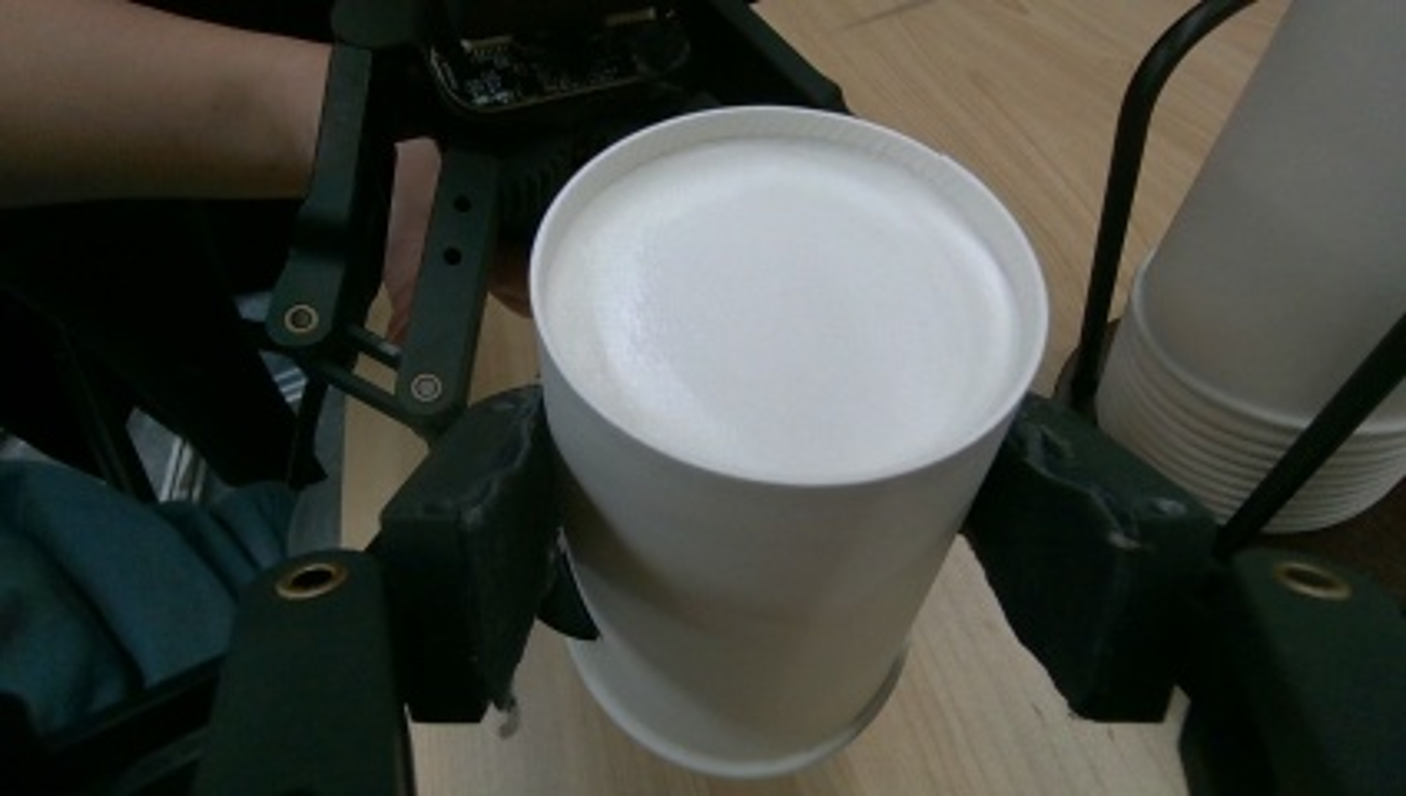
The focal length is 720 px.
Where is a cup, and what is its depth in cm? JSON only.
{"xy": [780, 333], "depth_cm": 7.6}
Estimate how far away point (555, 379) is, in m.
0.073
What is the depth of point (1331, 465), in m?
0.170
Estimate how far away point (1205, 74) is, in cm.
33.8
